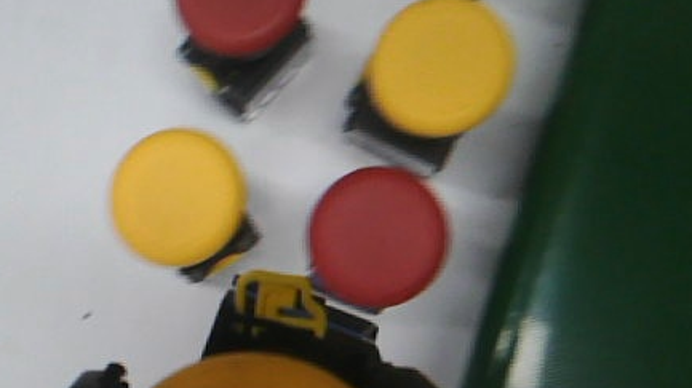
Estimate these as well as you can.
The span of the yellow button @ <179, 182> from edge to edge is 1.5 inches.
